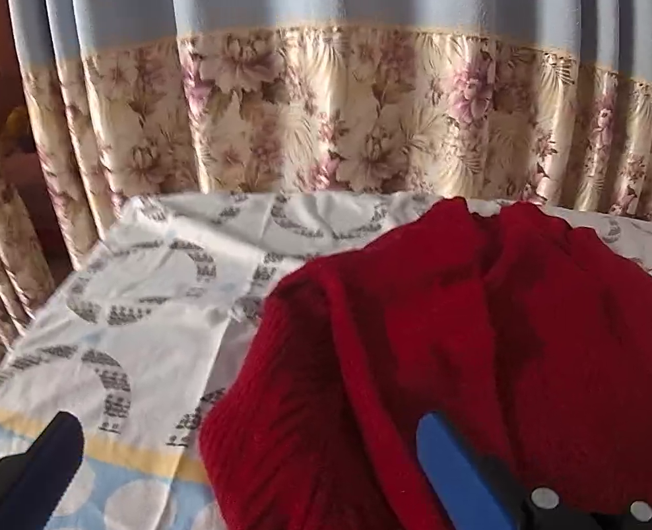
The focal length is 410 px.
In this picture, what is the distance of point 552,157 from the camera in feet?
2.194

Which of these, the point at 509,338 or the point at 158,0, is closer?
the point at 509,338

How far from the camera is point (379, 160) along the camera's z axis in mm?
770

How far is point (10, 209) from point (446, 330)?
1.082 m

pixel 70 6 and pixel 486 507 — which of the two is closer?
pixel 486 507

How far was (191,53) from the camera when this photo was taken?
0.626 meters

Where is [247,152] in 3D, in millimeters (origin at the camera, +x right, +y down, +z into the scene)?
(-150, -227, 780)

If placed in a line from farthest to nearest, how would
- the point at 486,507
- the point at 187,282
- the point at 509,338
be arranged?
the point at 187,282
the point at 509,338
the point at 486,507

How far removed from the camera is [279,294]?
1.176ft

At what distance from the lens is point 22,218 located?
0.887 metres

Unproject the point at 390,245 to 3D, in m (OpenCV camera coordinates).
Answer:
(0.066, -0.020, 0.409)

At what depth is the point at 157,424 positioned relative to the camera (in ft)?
0.834

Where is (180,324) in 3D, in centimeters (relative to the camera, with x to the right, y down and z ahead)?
(-12.7, 5.2, 33.9)

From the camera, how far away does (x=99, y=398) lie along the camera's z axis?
26.7 cm

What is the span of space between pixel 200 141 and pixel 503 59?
62.9cm

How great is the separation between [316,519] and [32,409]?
24.6 cm

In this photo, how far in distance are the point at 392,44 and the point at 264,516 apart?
73.9 cm

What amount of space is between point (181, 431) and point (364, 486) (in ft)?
0.447

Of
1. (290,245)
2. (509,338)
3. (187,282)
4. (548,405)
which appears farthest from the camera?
(290,245)

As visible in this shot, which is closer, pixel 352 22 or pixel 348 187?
pixel 352 22

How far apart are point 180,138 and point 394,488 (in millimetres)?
806

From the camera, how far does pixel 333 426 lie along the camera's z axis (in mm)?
221

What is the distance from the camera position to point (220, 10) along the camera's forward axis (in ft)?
1.988
